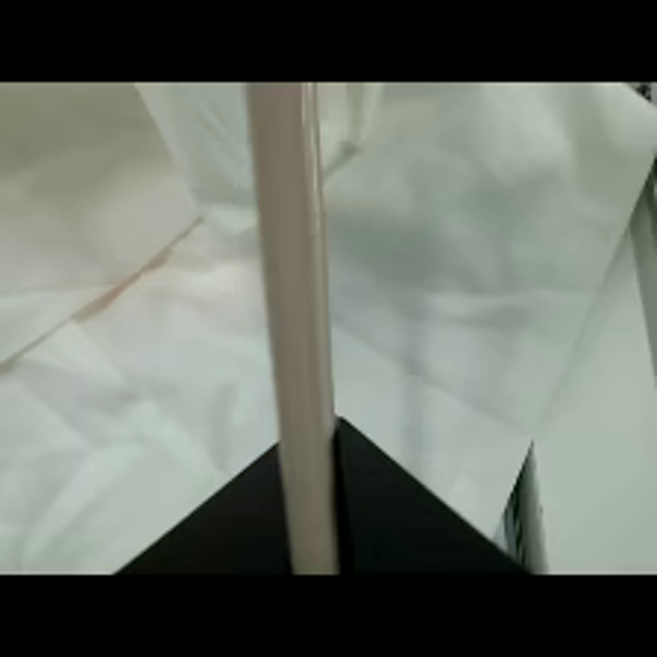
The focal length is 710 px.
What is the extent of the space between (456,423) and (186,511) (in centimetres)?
10.7

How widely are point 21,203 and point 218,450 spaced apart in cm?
11.7

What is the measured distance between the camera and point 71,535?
235 millimetres

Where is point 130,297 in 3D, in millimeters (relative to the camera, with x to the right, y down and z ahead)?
(-65, -16, 260)

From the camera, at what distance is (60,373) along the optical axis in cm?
24.8

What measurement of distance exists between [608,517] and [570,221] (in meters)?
0.125

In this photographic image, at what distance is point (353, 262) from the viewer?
0.282m

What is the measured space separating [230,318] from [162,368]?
0.103 ft

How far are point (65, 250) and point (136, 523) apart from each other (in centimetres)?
10.2

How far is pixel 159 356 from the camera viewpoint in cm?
25.7

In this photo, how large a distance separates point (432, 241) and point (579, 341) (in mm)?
74

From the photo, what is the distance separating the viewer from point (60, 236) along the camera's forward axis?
0.261 meters

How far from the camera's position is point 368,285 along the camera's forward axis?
0.921 ft

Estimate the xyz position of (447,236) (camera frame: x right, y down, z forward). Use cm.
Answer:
(5.8, -4.3, 29.3)

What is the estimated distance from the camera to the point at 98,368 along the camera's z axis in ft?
0.824

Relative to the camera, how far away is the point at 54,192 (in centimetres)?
26.5

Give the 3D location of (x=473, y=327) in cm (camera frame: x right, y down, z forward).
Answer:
(6.7, -0.5, 28.5)

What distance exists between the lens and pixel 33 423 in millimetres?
242
